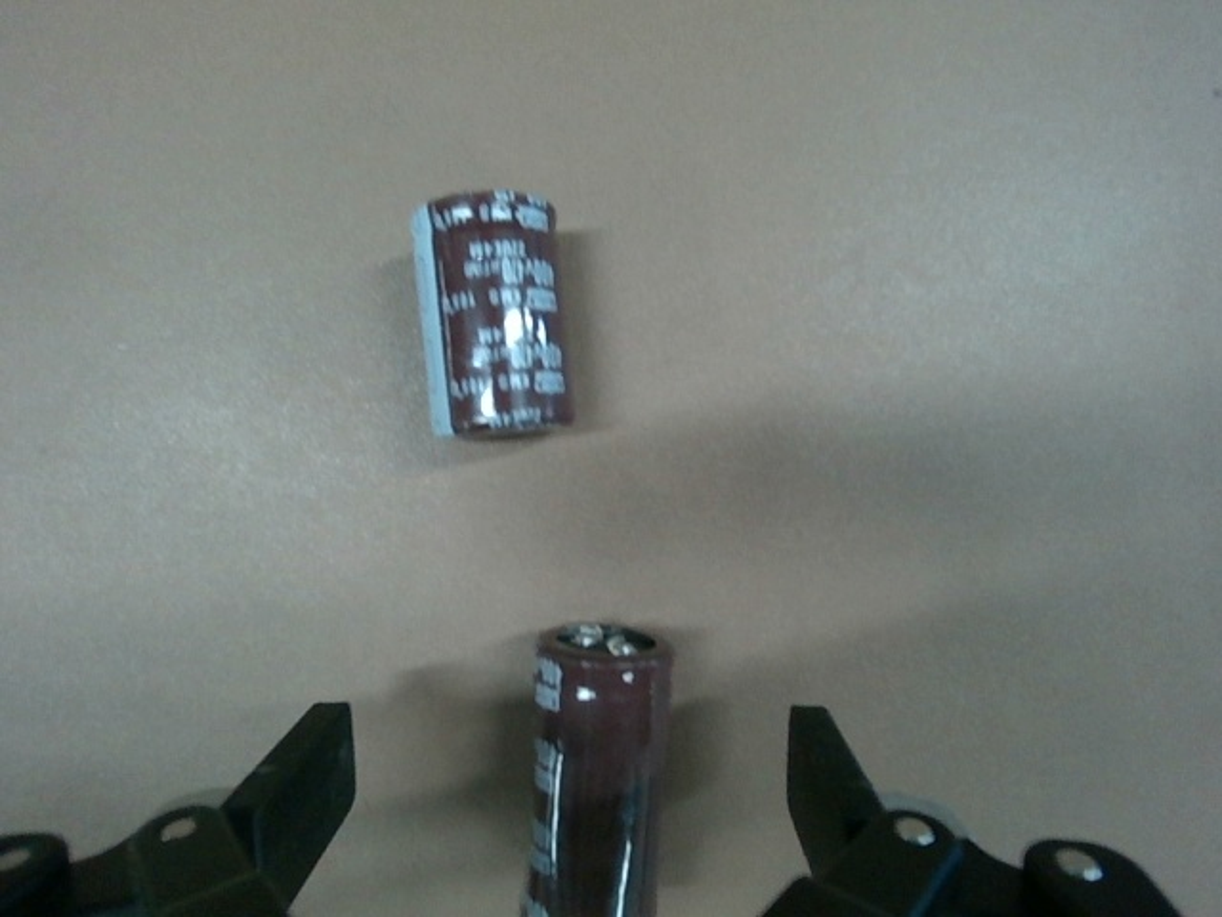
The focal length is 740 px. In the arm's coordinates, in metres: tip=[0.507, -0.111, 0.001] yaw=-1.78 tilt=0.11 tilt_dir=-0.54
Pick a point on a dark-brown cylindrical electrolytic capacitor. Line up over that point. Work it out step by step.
Dark-brown cylindrical electrolytic capacitor: at (600, 673)
Where the gripper would land: (570, 746)
Gap right in the picture ≈ 0.007 m
Gap up in the picture ≈ 0.022 m
Picture right, in the arm's axes = (cos(yaw), sin(yaw)) = (cos(-1.78), sin(-1.78)) = (-0.208, -0.978)
Picture up, in the arm's axes = (-sin(yaw), cos(yaw)) = (0.978, -0.208)
Move = gap right × picture right + gap up × picture up = 0.007 × (-0.208, -0.978) + 0.022 × (0.978, -0.208) = (0.020, -0.011) m
Target = tip + move = (0.507, -0.111) + (0.020, -0.011) = (0.527, -0.122) m
Distance to move = √(0.020² + (-0.011)²) = 0.023 m
Lined up already (within 0.02 m)? 0.023 ≥ 0.02, so no
